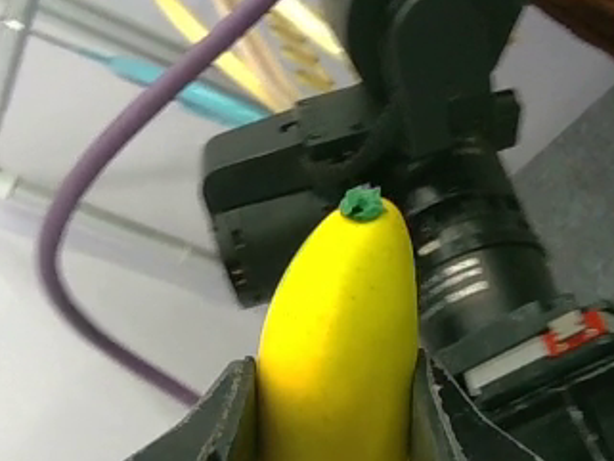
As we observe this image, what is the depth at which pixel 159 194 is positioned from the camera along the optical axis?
2.424ft

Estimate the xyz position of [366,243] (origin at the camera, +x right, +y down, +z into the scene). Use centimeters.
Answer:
(1.0, 0.2, 12.4)

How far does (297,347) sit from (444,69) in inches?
5.78

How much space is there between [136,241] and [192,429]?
23.56 inches

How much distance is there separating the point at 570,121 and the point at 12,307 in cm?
62.0

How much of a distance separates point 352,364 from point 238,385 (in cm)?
2.0

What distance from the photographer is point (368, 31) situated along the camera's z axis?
24.7cm

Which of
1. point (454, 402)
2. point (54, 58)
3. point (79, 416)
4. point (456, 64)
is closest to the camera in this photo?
point (454, 402)

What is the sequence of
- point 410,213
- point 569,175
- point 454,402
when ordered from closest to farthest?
1. point 454,402
2. point 410,213
3. point 569,175

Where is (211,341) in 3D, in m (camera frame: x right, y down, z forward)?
(-0.089, 0.104, 0.701)

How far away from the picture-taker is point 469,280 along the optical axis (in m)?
0.258

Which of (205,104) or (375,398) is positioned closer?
(375,398)

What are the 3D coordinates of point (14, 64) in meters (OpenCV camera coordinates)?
(-0.208, -0.118, 0.554)

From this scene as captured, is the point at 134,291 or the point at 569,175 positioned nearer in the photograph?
the point at 134,291

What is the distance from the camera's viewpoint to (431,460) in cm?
10.4

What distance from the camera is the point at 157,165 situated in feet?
2.476

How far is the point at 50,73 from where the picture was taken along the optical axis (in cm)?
73.2

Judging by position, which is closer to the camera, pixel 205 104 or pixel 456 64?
pixel 456 64

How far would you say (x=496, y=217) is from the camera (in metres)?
0.270

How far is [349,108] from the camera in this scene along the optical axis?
28.7cm

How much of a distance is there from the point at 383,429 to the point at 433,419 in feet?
0.060

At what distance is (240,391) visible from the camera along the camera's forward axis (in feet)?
0.401

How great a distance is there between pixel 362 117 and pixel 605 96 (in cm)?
61.2
